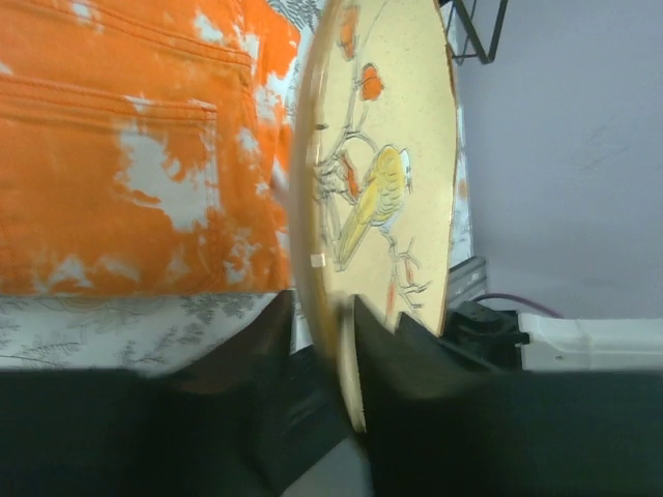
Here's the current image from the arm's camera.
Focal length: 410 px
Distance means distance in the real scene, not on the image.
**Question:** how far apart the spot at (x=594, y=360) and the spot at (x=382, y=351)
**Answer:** 43 cm.

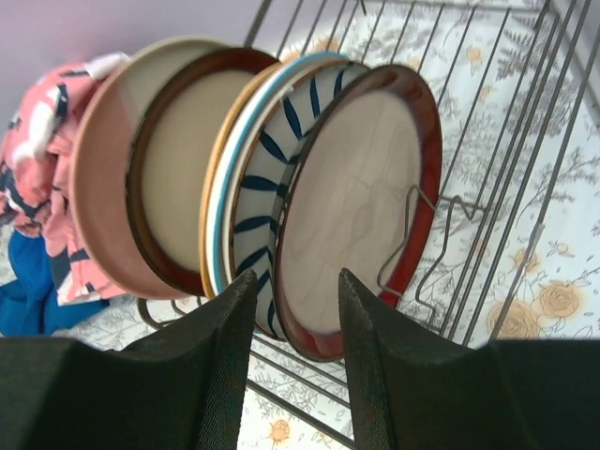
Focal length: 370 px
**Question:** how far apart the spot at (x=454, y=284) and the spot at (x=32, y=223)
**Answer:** 46 cm.

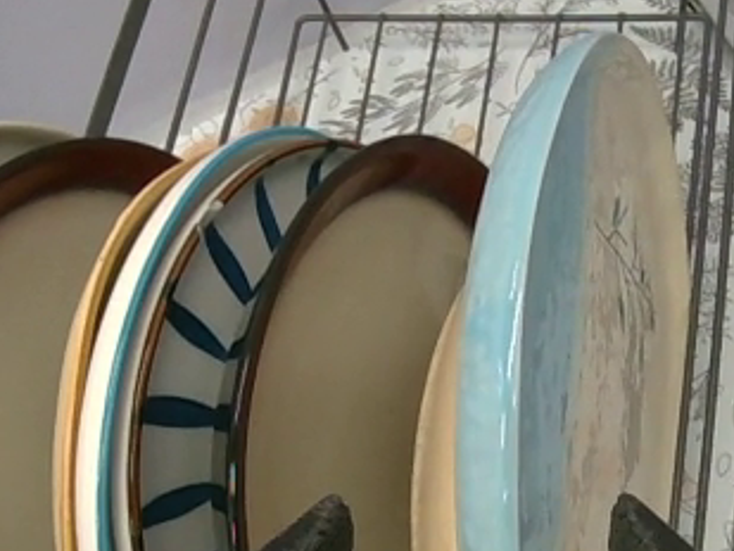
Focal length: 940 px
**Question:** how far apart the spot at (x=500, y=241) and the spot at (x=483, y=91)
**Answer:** 30 cm.

